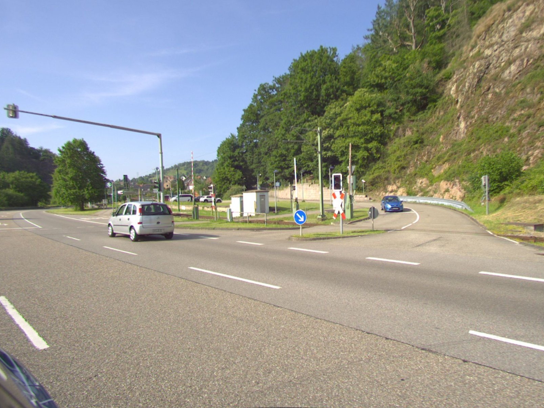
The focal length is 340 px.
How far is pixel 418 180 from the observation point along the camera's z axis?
46.0m

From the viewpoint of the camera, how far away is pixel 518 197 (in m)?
21.3

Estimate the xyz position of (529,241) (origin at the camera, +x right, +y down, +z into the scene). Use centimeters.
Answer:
(911, 131, 1159)

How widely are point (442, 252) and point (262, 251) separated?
5335 mm

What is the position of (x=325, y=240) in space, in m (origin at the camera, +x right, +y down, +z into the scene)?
(2.11, 1.39, 13.08)

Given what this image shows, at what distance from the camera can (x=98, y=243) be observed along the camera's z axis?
40.0ft

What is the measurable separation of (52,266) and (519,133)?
40091mm

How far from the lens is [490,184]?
926 inches

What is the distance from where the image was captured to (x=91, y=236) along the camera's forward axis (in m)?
15.2

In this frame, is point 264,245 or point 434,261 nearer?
point 434,261

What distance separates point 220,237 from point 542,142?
30120 mm

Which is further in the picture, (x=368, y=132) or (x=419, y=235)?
(x=368, y=132)

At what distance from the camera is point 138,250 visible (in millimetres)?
10423

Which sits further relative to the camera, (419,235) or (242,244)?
(419,235)

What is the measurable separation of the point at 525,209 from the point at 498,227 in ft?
13.2

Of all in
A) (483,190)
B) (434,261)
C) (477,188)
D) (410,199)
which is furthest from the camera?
(410,199)

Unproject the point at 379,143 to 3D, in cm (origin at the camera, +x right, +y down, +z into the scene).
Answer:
(1648, -893, 5104)

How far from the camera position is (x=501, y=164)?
2554 centimetres

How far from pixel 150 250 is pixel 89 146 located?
253 feet

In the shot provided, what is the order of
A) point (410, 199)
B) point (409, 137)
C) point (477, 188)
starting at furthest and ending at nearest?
point (409, 137), point (410, 199), point (477, 188)

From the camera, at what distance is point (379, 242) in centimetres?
1232

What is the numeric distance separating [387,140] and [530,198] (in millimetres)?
34528

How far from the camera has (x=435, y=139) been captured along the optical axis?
47.0 meters
